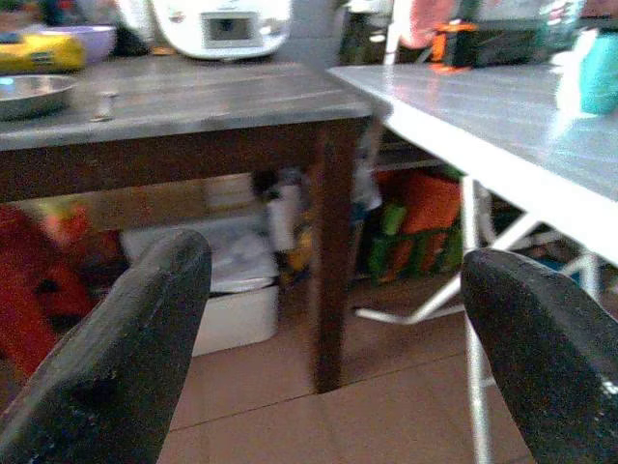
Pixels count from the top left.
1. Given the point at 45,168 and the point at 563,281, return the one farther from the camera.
The point at 45,168
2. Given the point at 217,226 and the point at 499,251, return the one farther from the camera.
The point at 217,226
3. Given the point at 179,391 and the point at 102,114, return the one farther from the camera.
The point at 102,114
